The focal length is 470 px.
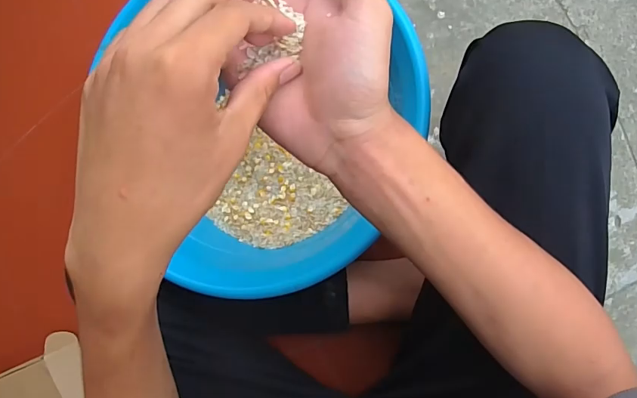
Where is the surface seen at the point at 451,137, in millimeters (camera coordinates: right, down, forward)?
(105, -50, 357)

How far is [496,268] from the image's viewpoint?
10.57 inches

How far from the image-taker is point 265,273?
45.2cm

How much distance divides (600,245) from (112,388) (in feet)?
1.189

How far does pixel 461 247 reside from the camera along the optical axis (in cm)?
26.7

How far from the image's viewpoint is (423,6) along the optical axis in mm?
815

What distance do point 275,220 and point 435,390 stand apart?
26.8 centimetres

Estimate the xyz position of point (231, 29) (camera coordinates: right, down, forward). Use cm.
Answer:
(-3.9, -7.8, 20.1)

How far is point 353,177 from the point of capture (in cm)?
26.6

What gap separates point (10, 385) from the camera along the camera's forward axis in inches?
27.92

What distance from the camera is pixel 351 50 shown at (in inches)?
9.02

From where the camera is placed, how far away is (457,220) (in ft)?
0.870

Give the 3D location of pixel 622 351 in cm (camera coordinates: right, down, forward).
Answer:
(21.9, 10.4, 26.7)

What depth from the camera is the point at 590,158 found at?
0.953 feet
